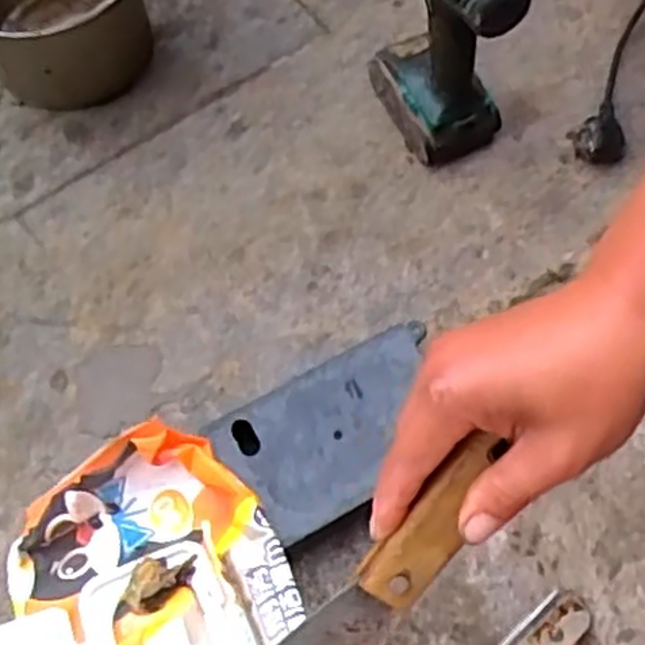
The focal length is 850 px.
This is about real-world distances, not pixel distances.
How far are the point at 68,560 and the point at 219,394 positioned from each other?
0.217 metres

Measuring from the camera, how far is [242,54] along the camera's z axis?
2.551ft

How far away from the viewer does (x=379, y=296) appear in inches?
26.36

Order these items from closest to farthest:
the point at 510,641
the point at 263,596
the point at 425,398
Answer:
1. the point at 425,398
2. the point at 263,596
3. the point at 510,641

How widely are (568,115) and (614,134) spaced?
46 mm

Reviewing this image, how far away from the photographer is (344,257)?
68.4 centimetres

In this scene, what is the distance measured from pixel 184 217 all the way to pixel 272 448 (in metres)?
0.220

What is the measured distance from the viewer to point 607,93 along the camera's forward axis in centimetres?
72.6

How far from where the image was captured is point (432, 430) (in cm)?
30.2

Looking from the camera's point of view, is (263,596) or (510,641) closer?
(263,596)

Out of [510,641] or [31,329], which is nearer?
[510,641]

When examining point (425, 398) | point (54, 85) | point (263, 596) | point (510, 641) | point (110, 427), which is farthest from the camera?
point (54, 85)

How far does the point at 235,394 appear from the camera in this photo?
64.5 cm

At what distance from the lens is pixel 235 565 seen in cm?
41.4

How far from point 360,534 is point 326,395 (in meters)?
0.100

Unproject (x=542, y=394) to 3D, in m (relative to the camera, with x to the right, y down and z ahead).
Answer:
(0.077, 0.025, 0.293)

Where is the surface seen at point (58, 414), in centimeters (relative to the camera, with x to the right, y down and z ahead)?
(-19.5, 6.8, 65.2)

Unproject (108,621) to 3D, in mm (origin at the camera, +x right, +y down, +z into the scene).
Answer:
(-101, 142, 415)

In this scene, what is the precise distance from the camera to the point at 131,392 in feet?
2.141

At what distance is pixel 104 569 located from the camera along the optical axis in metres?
0.433

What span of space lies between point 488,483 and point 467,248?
389mm

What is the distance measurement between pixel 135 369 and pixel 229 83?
0.276 meters

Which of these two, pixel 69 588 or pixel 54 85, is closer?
pixel 69 588
